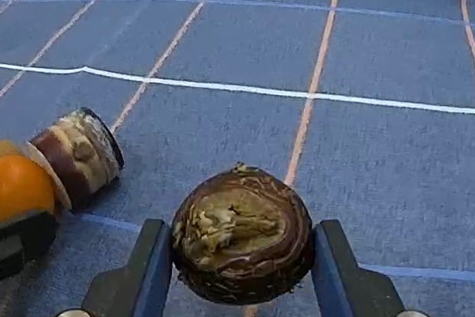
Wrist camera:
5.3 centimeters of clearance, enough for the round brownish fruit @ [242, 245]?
yep
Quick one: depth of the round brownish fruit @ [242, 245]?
10.6 centimeters
